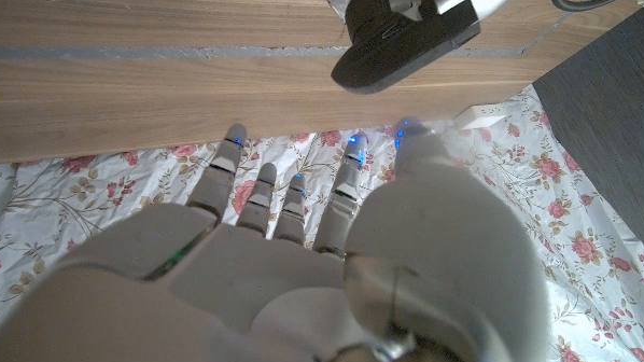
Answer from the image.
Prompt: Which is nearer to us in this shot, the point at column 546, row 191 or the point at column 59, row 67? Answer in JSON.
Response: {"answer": "point at column 59, row 67"}

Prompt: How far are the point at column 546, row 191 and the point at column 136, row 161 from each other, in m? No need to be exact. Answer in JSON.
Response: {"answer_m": 1.17}

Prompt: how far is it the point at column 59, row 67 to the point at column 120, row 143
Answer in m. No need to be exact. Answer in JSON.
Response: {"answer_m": 0.19}

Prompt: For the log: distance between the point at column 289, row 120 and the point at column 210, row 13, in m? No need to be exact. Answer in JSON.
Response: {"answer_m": 0.28}

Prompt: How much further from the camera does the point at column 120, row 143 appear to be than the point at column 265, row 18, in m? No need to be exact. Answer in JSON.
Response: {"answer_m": 0.15}

